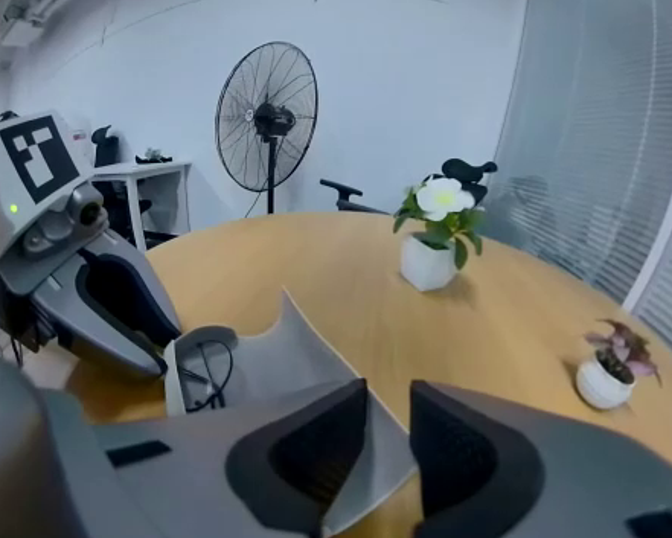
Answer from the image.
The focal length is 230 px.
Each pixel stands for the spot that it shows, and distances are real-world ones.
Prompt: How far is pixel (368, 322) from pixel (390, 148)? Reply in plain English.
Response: They're about 55.1 inches apart.

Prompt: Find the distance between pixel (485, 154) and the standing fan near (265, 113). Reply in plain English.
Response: The distance is about 50.2 inches.

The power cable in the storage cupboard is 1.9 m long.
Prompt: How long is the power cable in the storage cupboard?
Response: 1.9 m

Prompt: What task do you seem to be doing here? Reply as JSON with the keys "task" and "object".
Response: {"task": "handling a thin, flexible item at the table with grippers", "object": "pale grey sheet-like item or open pouch with a dark-rimmed item at one end"}

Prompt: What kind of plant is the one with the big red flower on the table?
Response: The big flower on the table is white, not red, and I can't be sure what kind of plant it is.

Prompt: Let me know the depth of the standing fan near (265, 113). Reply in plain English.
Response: About 42.5 inches.

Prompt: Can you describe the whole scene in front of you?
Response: I'm at a rounded wooden table in a room with pale walls, with my gripper's jaws over a light grey, sheet-like item and another gripper bearing a black-and-white marker on the left. Two potted plants in white pots stand on the table. Behind it are a black fan, a white desk, dark chairs and a glass partition with blinds.

